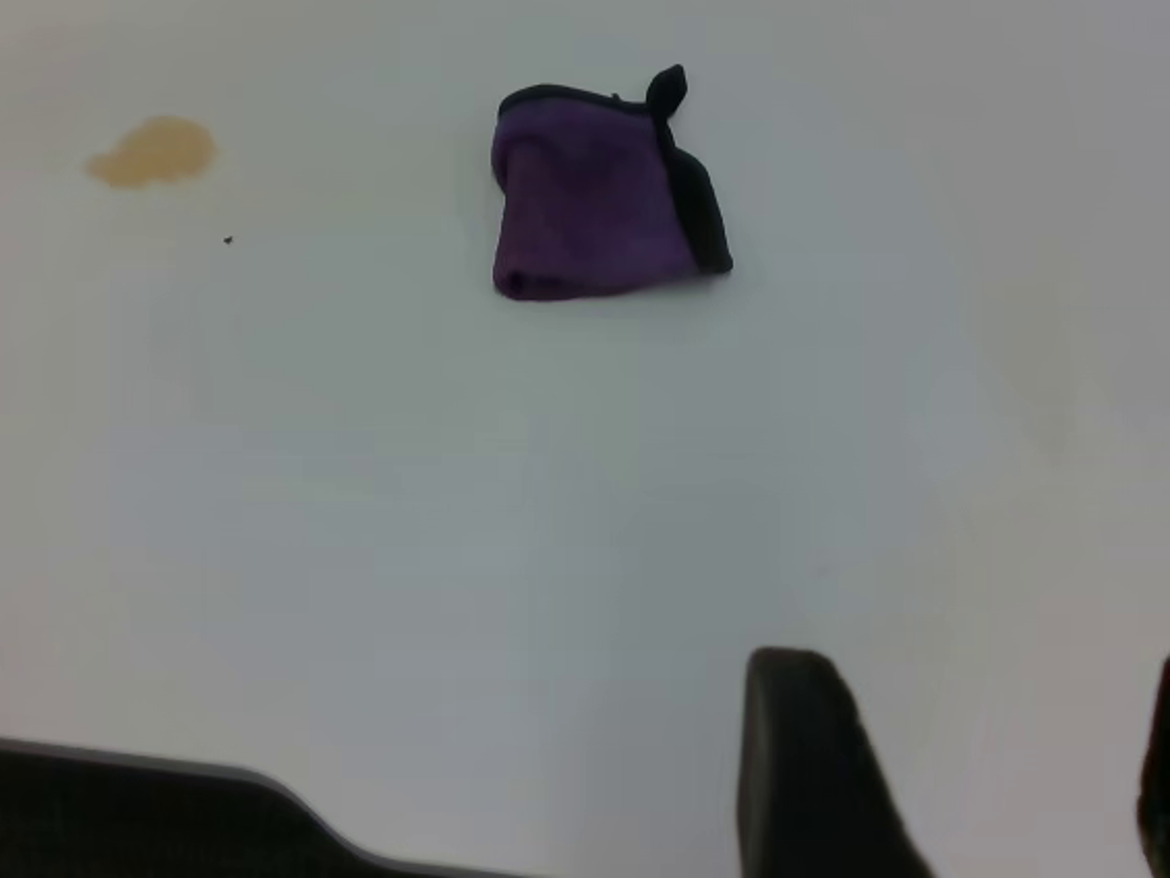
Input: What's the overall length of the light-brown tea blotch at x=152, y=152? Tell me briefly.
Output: Looks like 61 millimeters.
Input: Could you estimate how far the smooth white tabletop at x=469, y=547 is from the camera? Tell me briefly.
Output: Maybe 519 millimeters.
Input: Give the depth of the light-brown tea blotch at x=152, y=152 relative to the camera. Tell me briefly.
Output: Roughly 630 millimeters.
